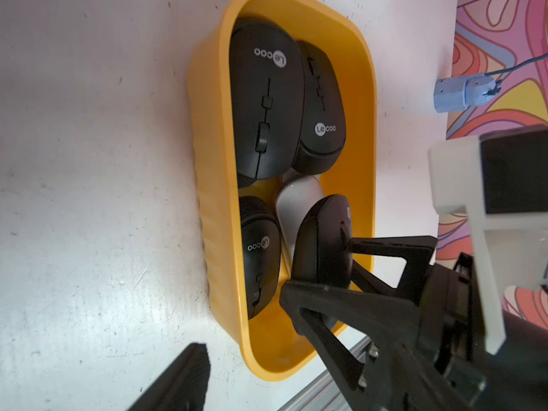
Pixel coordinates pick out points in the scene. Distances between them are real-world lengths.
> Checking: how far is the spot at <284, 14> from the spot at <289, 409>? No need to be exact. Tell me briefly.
That's roughly 14 inches.
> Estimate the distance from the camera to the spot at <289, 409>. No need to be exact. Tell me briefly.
I'd say 12 inches.
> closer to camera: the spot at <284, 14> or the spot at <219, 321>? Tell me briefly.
Closer: the spot at <284, 14>
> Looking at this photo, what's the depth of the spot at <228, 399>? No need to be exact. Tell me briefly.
10 inches from the camera.
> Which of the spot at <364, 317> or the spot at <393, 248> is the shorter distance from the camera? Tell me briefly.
The spot at <364, 317> is closer.
